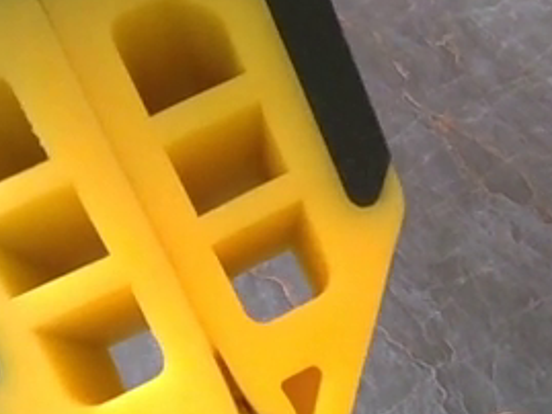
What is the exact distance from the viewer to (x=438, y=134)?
33.9 centimetres

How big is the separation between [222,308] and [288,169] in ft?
0.054

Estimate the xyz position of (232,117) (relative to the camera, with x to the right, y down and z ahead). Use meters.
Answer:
(-0.004, -0.009, 0.085)

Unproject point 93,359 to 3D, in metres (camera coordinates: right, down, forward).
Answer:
(-0.021, 0.018, 0.095)

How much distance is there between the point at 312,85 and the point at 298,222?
0.050 feet

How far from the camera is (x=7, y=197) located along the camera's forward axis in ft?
0.261

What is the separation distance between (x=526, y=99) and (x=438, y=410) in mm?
157

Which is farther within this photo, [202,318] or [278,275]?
[278,275]

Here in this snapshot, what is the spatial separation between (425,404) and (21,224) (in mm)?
197

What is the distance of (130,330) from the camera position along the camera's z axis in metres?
0.097

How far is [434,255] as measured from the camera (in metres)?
0.296

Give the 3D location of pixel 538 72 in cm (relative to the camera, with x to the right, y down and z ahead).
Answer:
(11.8, -6.0, 35.6)

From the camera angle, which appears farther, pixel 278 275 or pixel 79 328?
pixel 278 275

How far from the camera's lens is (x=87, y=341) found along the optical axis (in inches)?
3.67

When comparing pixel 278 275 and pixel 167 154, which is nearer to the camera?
pixel 167 154

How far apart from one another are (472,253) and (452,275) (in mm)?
13

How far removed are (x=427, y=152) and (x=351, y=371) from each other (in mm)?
254

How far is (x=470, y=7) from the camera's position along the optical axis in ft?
1.306

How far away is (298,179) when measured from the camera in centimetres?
8.6

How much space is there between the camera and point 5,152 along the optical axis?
0.292ft

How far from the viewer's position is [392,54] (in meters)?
0.382
